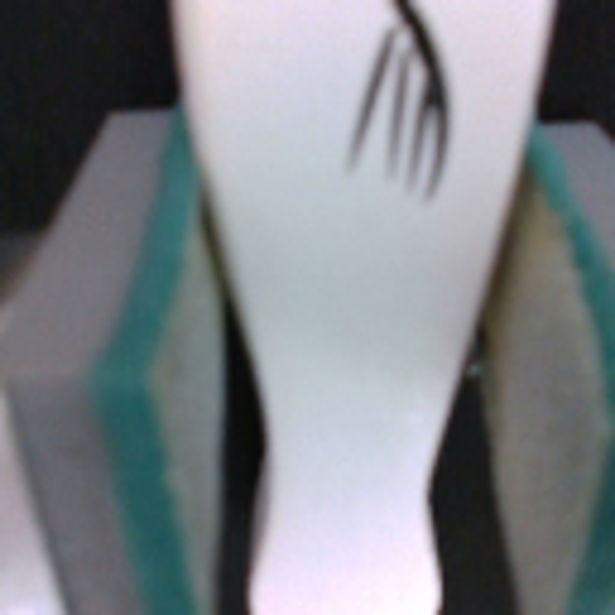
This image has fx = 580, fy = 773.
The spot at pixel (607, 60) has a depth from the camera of 68 millimetres.
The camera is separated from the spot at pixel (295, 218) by 59 millimetres.
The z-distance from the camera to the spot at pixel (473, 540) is 91 millimetres.
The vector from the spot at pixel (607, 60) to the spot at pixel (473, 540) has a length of 54 millimetres.
